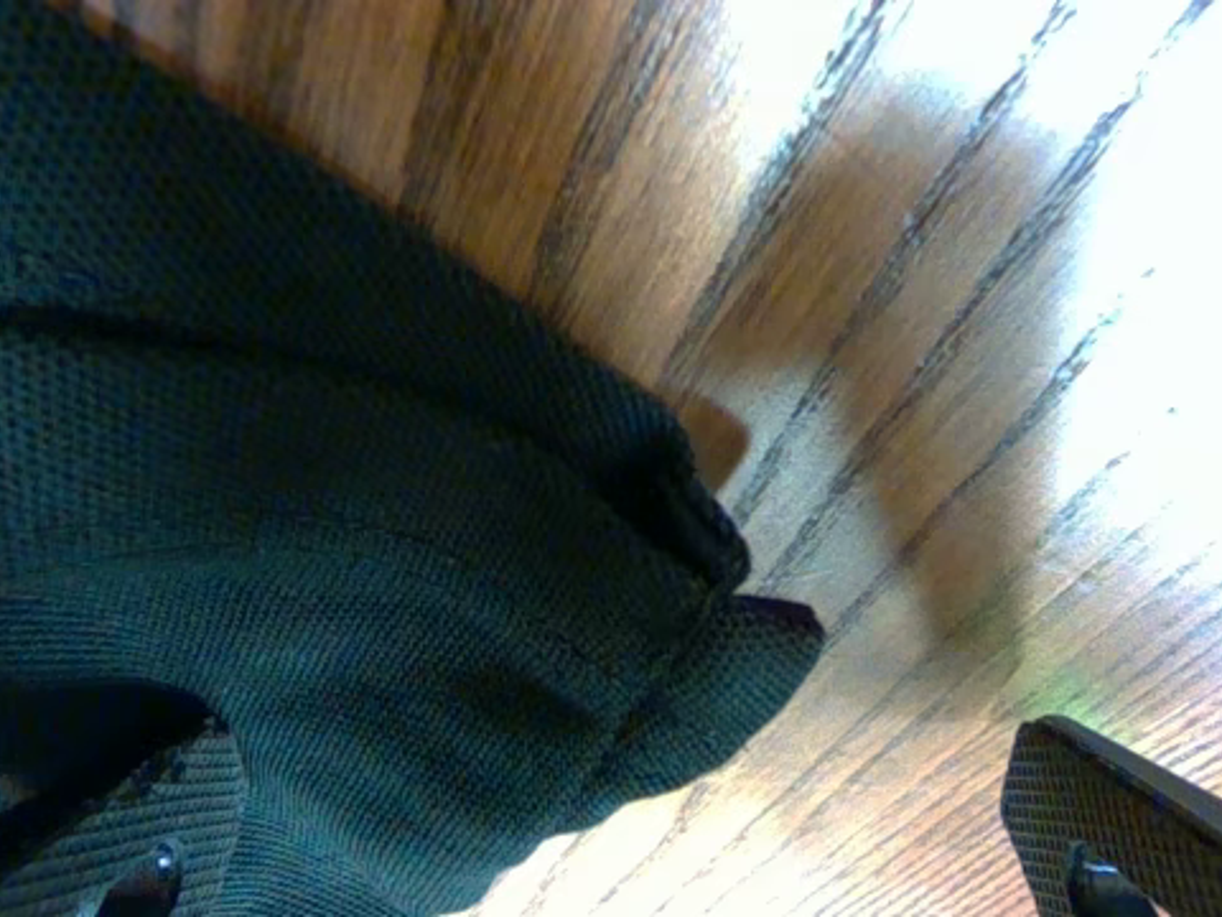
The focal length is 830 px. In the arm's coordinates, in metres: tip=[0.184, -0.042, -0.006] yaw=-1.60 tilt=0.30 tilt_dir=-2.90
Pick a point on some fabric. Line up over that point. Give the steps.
Fabric: pixel (240, 497)
Going straight down, the gripper lands at: (619, 758)
Gap right in the picture ≈ -0.031 m
Gap up in the picture ≈ 0.041 m
Picture right, in the arm's axes = (cos(yaw), sin(yaw)) = (cos(-1.60), sin(-1.60)) = (-0.029, -1.000)
Picture up, in the arm's axes = (-sin(yaw), cos(yaw)) = (1.000, -0.029)
Move = gap right × picture right + gap up × picture up = -0.031 × (-0.029, -1.000) + 0.041 × (1.000, -0.029) = (0.042, 0.030) m
New position = tip + move = (0.184, -0.042) + (0.042, 0.030) = (0.226, -0.012) m
Distance to move = √(0.042² + 0.030²) = 0.052 m
Lined up before moving (within 0.02 m)? 0.052 ≥ 0.02, so no
